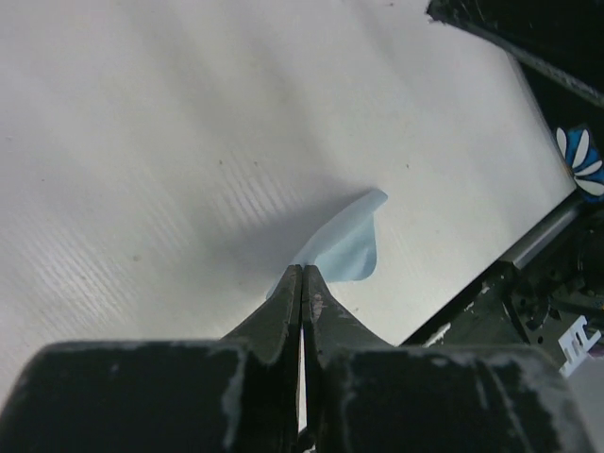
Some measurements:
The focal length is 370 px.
(1) Tell which is farther away: point [313, 320] or point [235, 91].
Solution: Point [235, 91] is further away.
(2) Tell which is farther away: point [119, 178] or point [581, 46].
Solution: Point [119, 178] is further away.
(3) Tell which is farther away: point [324, 104] or point [314, 334].
Solution: Point [324, 104] is further away.
(4) From the camera, how far is point [189, 345] in centimetres?
Solution: Its depth is about 3.4 cm.
